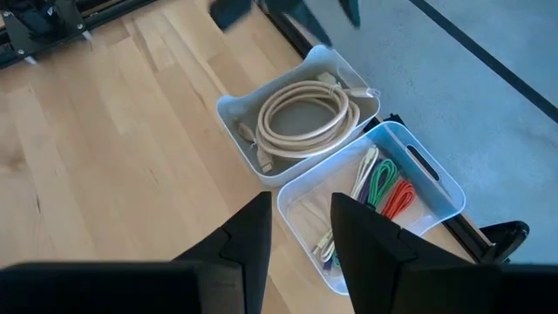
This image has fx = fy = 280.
Depth of the point at (492, 77) from the viewer?

1.48 metres

how far away is the point at (430, 54) from the point at (453, 38)

0.19 metres

At what distance from the camera does the point at (430, 54) appear?

1.54 metres

how about the point at (263, 126), is it farther than 0.8 metres from the camera
Yes or no?

no

